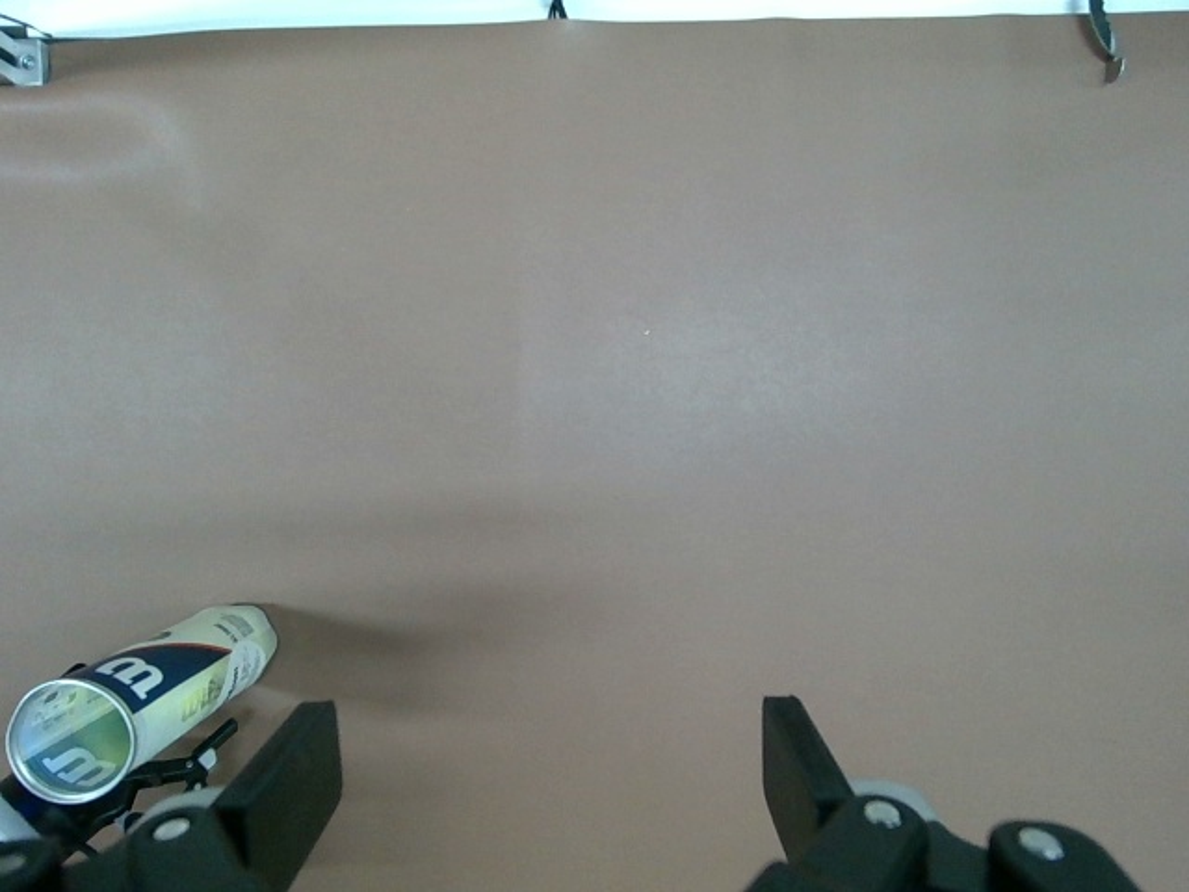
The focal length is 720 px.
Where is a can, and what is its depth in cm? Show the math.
Position in the image: (101, 720)
Edge pixels: (120, 650), (165, 748)
Apparent size = sqrt((165 - 120)^2 + (748 - 650)^2) = 108 px
Real size: about 7.2 cm
Depth = focal length * real size / apparent size = 720 * 7.2 / 108 = 48.0 cm
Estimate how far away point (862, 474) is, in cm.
62.6
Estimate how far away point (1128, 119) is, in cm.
61.3
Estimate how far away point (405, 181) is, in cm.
62.2
